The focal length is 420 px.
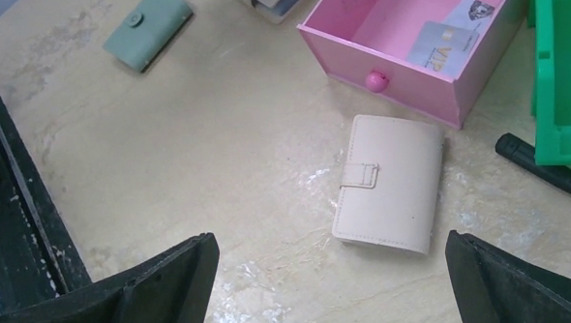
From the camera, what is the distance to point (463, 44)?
366mm

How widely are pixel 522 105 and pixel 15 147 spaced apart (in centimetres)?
61.4

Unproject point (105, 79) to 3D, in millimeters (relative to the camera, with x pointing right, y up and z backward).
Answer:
(-234, 108, -578)

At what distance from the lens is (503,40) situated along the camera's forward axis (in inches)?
12.94

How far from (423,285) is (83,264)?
34.9cm

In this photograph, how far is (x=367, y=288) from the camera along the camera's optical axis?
12.91 inches

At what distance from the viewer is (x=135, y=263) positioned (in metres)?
0.44

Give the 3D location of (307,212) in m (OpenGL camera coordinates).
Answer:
(0.020, -0.045, -0.375)

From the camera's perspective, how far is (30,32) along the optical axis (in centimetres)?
71.0

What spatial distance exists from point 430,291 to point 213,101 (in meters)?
0.30

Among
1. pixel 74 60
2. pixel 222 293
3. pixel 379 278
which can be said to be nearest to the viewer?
pixel 379 278

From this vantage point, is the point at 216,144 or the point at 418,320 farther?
the point at 216,144

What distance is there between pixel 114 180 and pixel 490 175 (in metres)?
0.39

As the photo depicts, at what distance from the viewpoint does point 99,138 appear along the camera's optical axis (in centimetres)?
53.5

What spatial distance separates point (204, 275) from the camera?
0.14 metres

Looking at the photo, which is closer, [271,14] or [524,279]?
[524,279]

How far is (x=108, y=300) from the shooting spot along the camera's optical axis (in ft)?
0.29

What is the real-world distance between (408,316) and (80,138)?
1.454ft

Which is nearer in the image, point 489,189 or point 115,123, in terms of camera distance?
point 489,189

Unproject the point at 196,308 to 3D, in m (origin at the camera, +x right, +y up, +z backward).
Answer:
(-0.026, -0.044, -0.131)

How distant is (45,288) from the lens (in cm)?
46.8

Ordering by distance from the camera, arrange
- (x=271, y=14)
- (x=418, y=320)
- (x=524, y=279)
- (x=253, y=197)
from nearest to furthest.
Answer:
(x=524, y=279) < (x=418, y=320) < (x=253, y=197) < (x=271, y=14)

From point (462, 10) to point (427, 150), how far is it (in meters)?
0.16
